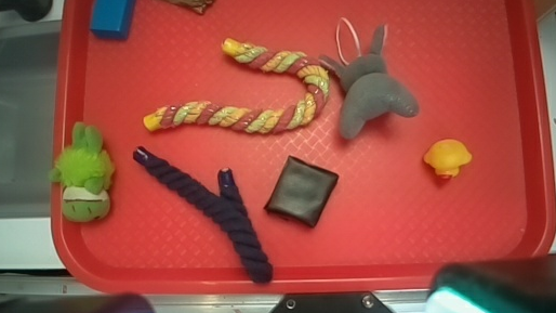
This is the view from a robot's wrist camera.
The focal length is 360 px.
What's the minimum gripper opening that fits around the duck seen at x=447, y=158? Answer in cm. Round it.

Roughly 3 cm

How much distance lies between the small black box seen at x=301, y=191 and the duck seen at x=447, y=158, point to point? Answer in cm. Round it.

Roughly 12 cm

Looking at the small black box seen at x=301, y=191, how wide is it? Answer in cm. Round it.

Roughly 4 cm

